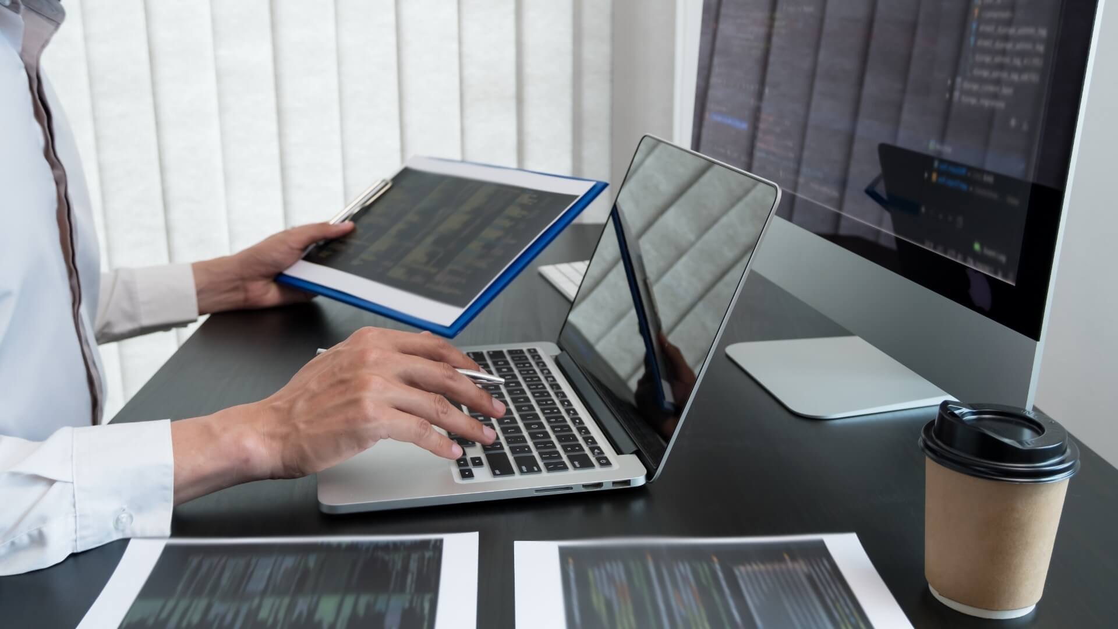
Q: Before I go further, how long is the white stylus pen at x=469, y=374? No need to be exact. Write numbers in words.
A: thirteen centimetres
Q: How long is the takeaway coffee cup at x=992, y=505 from one end to the other? No need to be exact. Write numbers in words.
A: twelve centimetres
Q: Quick check: width of the takeaway coffee cup at x=992, y=505? No need to be exact. Write numbers in words.
A: seven centimetres
